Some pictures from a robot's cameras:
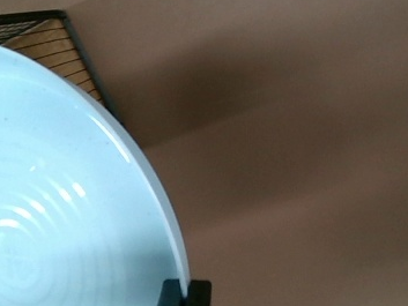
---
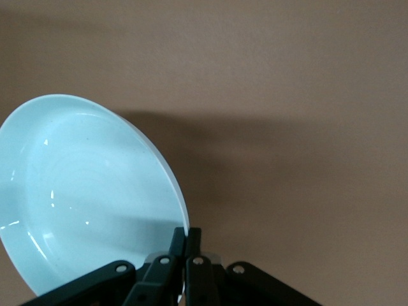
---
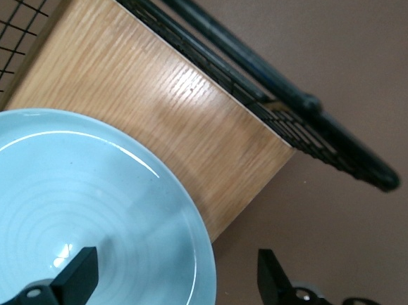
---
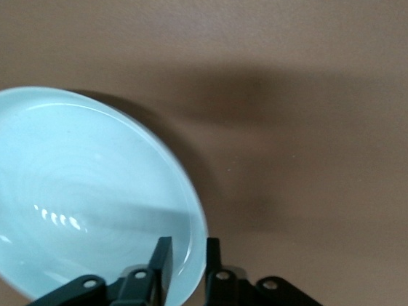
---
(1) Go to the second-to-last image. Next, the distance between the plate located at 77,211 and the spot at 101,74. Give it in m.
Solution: 0.08
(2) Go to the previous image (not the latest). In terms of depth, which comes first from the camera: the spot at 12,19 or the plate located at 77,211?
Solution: plate located at 77,211
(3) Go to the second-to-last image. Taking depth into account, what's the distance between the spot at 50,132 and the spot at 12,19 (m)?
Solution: 0.25
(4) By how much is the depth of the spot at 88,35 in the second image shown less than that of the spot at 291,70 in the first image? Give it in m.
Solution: 0.22
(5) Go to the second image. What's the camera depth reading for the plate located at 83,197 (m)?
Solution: 0.19
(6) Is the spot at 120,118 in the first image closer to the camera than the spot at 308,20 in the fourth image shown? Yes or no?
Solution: no
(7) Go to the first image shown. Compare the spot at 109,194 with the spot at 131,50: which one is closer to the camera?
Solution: spot at 109,194
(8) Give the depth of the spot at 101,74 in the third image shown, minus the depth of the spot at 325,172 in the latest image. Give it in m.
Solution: -0.03
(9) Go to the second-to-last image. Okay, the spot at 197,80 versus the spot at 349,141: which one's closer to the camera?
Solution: spot at 349,141
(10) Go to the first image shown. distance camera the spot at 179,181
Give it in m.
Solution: 0.57
